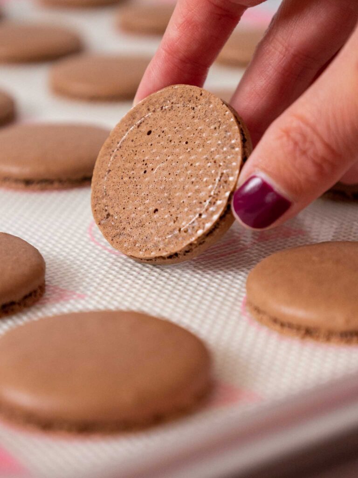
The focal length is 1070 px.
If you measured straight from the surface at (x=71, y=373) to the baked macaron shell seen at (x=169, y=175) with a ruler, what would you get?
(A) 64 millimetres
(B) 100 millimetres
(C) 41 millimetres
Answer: (A) 64 millimetres
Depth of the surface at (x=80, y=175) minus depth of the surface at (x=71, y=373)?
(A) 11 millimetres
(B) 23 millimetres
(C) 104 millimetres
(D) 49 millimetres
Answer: (C) 104 millimetres
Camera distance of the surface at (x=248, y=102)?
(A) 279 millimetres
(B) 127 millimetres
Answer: (A) 279 millimetres
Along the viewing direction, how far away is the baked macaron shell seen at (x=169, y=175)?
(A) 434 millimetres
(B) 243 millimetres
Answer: (B) 243 millimetres
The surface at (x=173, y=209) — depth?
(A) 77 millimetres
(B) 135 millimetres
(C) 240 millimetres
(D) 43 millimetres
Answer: (C) 240 millimetres
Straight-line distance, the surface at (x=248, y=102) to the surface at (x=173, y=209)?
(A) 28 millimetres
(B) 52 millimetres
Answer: (B) 52 millimetres
